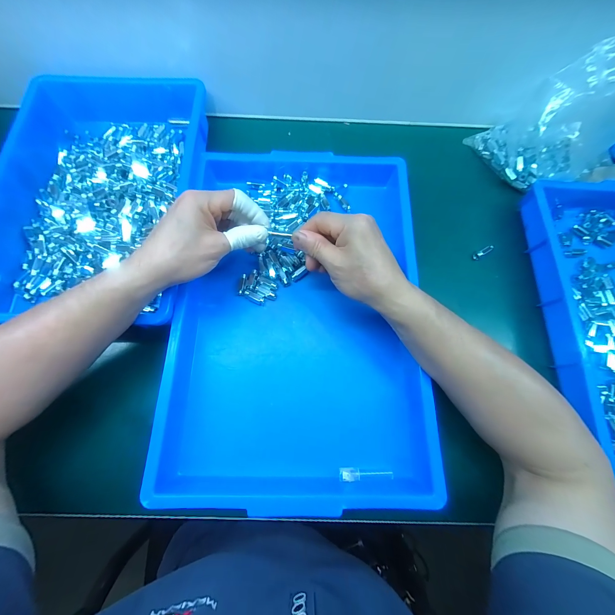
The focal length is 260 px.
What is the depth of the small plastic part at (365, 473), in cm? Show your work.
Opposite edges: (339, 474), (393, 474)
Physical span ~ 5.9 cm
Span in the image = 393 - 339 = 54 px
Depth = focal length * physical span / span in the image = 260 * 5.9 / 54 = 28.4 cm
